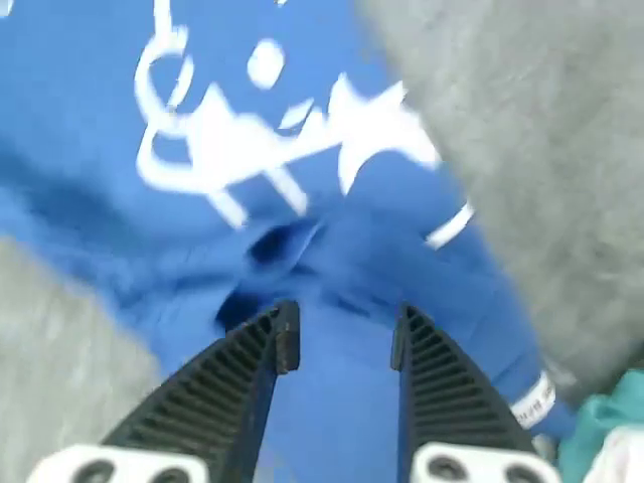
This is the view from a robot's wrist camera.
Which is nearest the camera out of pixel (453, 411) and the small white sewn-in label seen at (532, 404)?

pixel (453, 411)

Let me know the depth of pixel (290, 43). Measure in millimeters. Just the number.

155

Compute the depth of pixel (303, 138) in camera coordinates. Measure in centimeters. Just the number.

16

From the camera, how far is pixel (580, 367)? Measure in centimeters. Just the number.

19

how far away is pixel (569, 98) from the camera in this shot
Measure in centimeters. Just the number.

17

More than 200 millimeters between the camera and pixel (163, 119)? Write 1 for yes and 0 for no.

0

